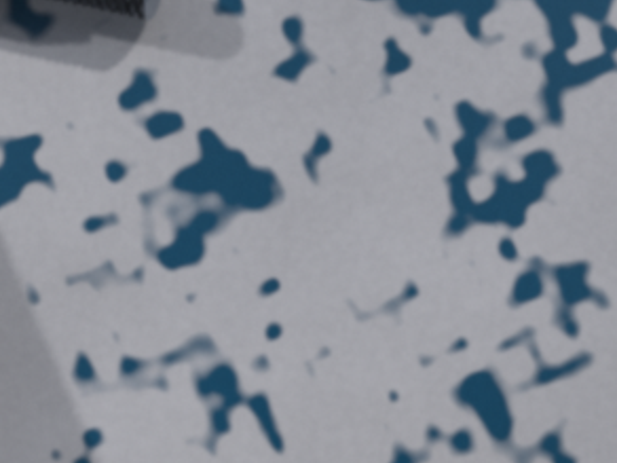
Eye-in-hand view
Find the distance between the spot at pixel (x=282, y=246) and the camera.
roughly 108 millimetres
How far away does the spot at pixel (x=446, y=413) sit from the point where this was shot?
roughly 106 millimetres
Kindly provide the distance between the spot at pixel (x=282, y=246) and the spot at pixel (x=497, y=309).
roughly 22 millimetres
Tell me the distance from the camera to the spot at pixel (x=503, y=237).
roughly 108 millimetres
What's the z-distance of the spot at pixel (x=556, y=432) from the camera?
roughly 106 millimetres
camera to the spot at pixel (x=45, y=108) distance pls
roughly 111 millimetres
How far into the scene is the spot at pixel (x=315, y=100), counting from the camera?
roughly 110 millimetres
